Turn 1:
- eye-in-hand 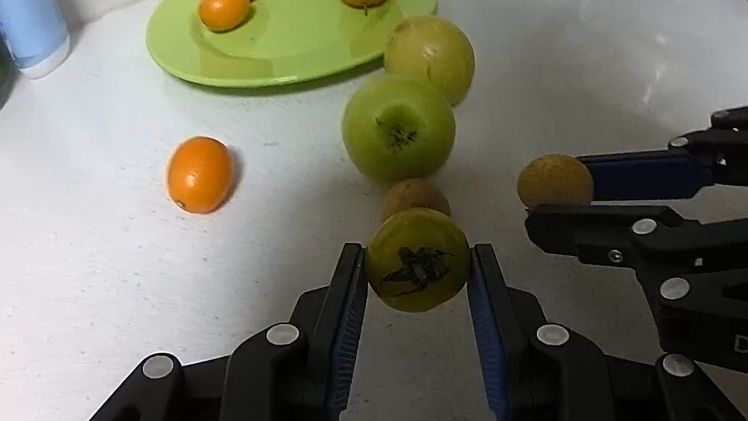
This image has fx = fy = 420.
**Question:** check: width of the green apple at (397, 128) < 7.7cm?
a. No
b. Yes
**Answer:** b. Yes

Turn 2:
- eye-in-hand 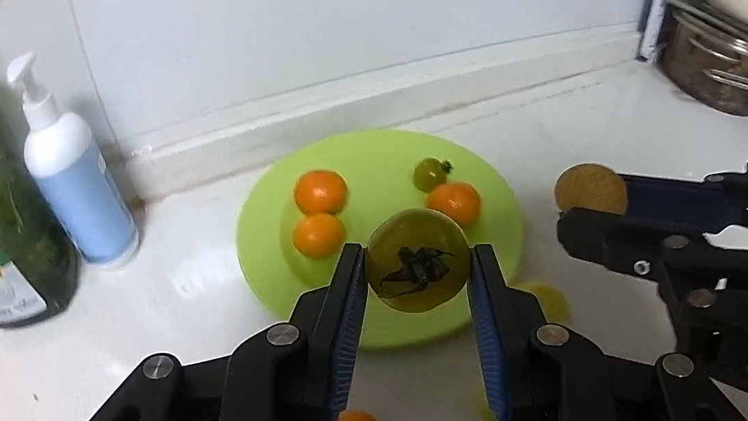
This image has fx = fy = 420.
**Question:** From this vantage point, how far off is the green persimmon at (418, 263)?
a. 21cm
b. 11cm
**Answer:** b. 11cm

